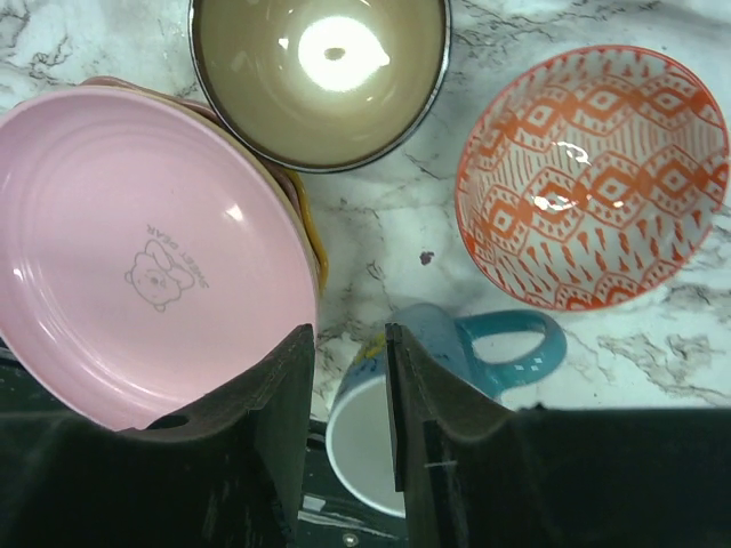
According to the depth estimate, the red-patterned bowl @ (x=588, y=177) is 24.1 centimetres from the camera.
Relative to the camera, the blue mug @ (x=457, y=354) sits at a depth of 21.5 centimetres.
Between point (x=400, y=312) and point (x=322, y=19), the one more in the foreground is point (x=322, y=19).
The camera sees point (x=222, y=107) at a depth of 20.2 centimetres.
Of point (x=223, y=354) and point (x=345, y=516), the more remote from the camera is point (x=345, y=516).
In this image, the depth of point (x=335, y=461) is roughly 20.4 centimetres.
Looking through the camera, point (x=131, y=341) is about 26.8 centimetres away.
